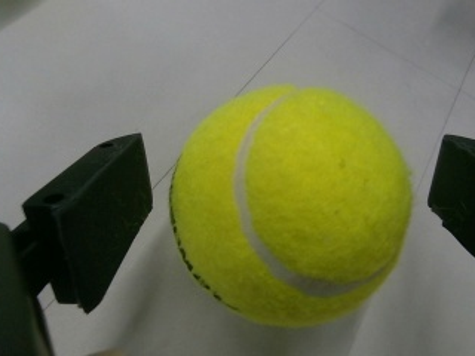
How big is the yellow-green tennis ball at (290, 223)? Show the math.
Real size ≈ 5.6 cm
Opposite edges: (290, 86), (290, 325)
Size in the image = 325 - 86 = 239 px
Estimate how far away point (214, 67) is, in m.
0.153
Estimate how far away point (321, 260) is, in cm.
6.4
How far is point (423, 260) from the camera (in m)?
0.129
